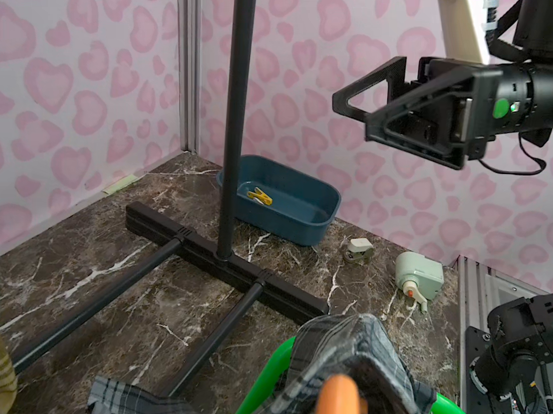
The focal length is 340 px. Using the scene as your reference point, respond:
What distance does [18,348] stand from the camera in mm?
457

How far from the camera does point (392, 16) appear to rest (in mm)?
607

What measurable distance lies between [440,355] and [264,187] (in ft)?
1.663

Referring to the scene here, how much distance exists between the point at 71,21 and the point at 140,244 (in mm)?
328

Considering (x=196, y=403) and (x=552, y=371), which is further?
(x=552, y=371)

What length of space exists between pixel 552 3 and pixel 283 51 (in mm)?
558

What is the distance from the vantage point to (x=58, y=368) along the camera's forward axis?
1.450 feet

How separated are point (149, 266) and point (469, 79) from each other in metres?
0.495

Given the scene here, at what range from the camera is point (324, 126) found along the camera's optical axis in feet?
2.509

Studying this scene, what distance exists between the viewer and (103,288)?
51.0 centimetres

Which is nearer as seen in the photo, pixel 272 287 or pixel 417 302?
pixel 272 287

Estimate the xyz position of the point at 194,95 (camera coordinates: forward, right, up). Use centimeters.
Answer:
(86.3, -18.0, 23.8)

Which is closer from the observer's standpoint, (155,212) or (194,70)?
(155,212)

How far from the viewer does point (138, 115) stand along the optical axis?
771mm

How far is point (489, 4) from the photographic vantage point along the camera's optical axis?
0.235 meters

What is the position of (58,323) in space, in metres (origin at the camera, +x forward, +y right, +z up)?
(0.453, -0.257, -0.136)

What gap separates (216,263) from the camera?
57.5 cm

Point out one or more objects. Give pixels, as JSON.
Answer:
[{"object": "loose yellow clothespin", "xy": [260, 196]}, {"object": "blue bin", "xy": [296, 207]}]
